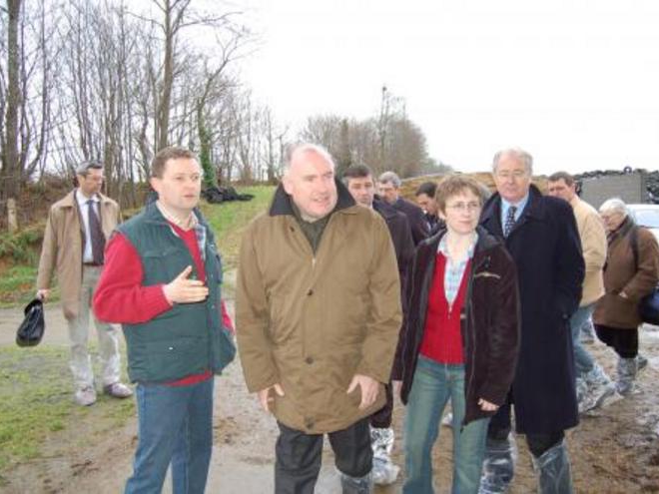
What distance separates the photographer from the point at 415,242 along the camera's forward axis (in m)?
4.97

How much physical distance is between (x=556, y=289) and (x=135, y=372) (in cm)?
230

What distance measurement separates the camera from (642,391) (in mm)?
5496

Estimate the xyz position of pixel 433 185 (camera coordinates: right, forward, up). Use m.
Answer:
(1.32, 7.03, 0.78)

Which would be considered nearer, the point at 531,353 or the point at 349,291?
the point at 349,291

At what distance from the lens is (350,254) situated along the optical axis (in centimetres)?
261

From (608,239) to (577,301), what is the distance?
9.89ft

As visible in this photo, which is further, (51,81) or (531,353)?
(51,81)

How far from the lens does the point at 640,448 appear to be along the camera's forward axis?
165 inches

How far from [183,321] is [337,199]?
39.6 inches

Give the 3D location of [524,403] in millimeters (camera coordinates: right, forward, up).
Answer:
(1085, 3079, -871)

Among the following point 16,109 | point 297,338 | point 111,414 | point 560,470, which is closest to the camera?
point 297,338

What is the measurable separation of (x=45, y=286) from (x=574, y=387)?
14.7 ft

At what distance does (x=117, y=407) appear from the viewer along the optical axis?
5136mm

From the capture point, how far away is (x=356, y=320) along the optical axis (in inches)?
105

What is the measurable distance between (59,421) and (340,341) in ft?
11.1

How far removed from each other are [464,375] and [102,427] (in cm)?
329

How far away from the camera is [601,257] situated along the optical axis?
485 cm

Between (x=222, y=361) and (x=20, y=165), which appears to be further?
(x=20, y=165)

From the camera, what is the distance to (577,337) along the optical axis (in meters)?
4.92

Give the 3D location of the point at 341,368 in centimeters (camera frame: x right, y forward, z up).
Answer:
(6, 264, -58)

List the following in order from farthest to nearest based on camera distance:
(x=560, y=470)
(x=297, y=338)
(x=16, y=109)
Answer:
(x=16, y=109)
(x=560, y=470)
(x=297, y=338)

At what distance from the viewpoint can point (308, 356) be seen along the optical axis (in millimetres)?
2603
